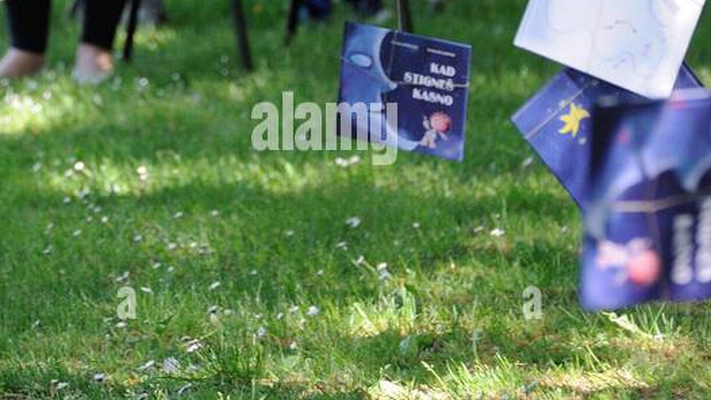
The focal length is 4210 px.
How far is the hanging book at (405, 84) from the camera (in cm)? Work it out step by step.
Opposite edges: (339, 80), (467, 104)
True span ≈ 29.1 cm
Span in pixels = √((467 - 339)² + (104 - 80)²) = 130 px
Depth = focal length · true span / span in pixels = 4210 · 29.1 / 130 = 942.4 cm
